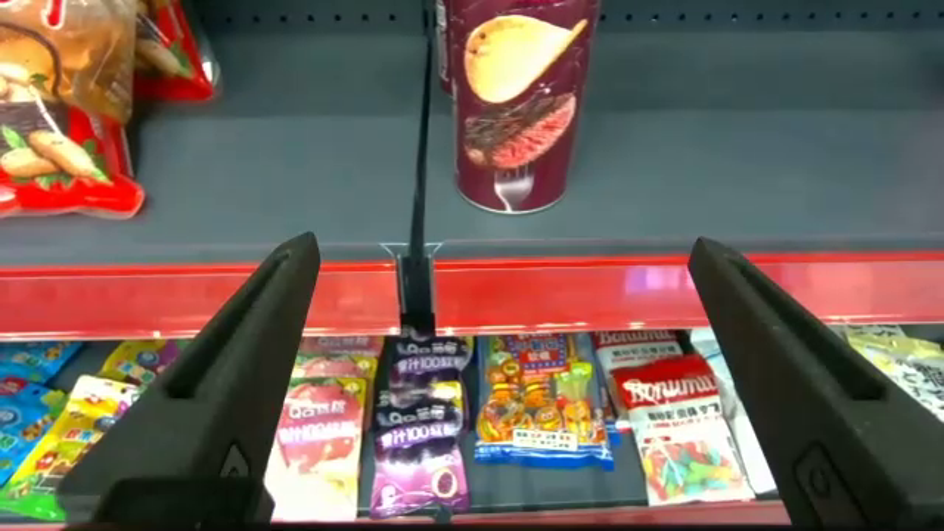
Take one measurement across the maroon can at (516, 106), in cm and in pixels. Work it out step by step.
Actual span ≈ 5.9 cm
Opposite edges: (455, 106), (577, 106)
Span in pixels = 577 - 455 = 122 px
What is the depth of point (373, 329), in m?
0.255
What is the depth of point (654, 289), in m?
0.248
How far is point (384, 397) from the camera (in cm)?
62.5
